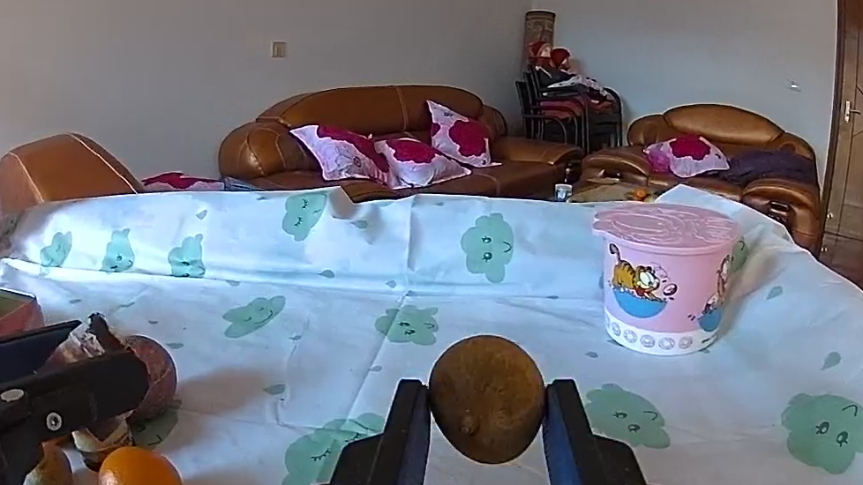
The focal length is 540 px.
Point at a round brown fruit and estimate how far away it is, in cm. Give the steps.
Position in the image: (486, 386)
Endpoints: (443, 352), (531, 440)
Size in the image = sqrt((531 - 443)**2 + (440 - 352)**2) = 124 px
Actual size ~ 2.7 cm
Depth = focal length * actual size / size in the image = 540 * 2.7 / 124 = 11.8 cm
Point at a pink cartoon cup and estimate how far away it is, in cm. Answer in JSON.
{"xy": [668, 258], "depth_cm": 32.5}
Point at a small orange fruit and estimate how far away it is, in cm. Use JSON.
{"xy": [138, 481], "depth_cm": 17.9}
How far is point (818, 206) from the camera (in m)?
2.746
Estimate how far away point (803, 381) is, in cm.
26.7
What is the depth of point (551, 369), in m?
0.333
